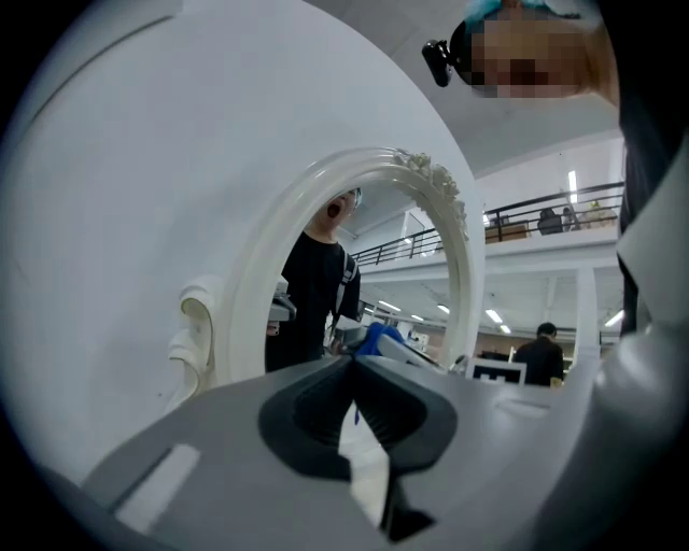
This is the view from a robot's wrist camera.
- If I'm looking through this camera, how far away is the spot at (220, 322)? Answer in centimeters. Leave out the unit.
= 13.4
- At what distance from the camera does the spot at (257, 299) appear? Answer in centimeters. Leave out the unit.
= 15.2
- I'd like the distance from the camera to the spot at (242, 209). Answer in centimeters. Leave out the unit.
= 17.6
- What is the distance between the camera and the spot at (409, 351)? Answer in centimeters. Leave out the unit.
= 18.9
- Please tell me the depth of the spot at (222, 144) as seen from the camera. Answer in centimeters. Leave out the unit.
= 15.4
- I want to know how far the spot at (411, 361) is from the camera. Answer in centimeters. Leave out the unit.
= 17.4
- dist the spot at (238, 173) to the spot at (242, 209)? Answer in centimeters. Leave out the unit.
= 5.2
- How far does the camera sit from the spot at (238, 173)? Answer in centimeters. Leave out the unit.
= 16.9
